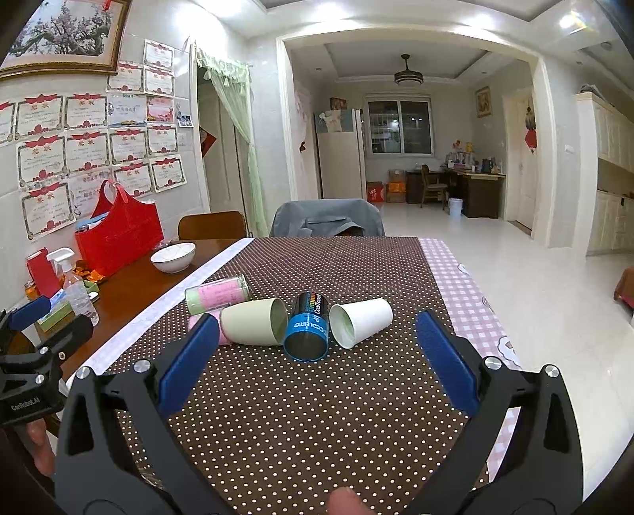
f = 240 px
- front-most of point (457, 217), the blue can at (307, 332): The blue can at (307, 332).
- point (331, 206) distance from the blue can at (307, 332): 0.83 m.
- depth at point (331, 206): 1.10 m.
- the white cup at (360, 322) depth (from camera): 0.34 m.
